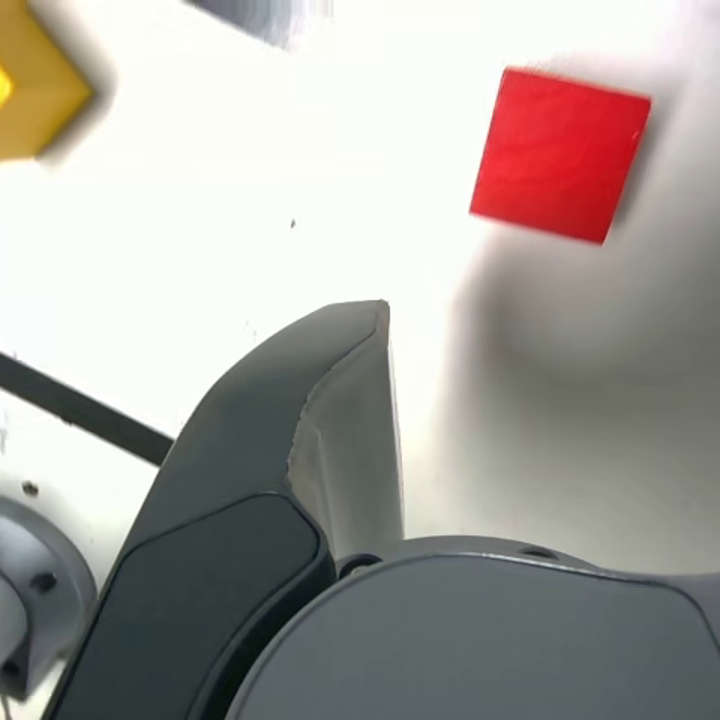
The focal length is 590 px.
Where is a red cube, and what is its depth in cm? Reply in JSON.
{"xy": [561, 146], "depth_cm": 16.1}
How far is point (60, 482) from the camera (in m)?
0.293
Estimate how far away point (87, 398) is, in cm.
26.9
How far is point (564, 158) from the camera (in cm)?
16.2
